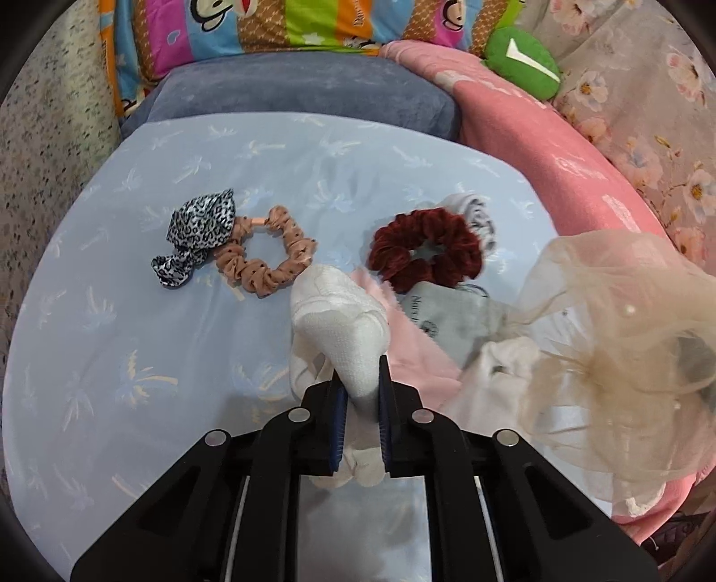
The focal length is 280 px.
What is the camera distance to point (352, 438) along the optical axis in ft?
0.345

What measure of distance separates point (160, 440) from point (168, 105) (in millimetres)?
532

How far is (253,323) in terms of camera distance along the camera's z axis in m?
0.174

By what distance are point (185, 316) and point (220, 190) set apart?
131 millimetres

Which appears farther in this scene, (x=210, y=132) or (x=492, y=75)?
(x=492, y=75)

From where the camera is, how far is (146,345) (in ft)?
0.481

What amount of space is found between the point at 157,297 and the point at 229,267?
0.219 feet

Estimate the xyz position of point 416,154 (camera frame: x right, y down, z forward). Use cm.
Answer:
(6.6, -17.5, 31.4)

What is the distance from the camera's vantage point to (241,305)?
7.00 inches

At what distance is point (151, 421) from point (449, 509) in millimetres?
180

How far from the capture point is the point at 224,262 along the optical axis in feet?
0.580

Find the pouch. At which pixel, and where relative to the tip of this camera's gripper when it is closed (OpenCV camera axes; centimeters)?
[441,314], offset (5.4, -2.0, 5.6)

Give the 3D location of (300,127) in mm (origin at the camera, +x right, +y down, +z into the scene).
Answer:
(-82, -212, 301)

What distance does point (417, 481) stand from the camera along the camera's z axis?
0.142m

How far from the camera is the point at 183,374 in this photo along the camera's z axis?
0.478 feet

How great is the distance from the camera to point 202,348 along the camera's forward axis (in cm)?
15.7

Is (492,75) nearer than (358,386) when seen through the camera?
No

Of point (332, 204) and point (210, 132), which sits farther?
point (210, 132)
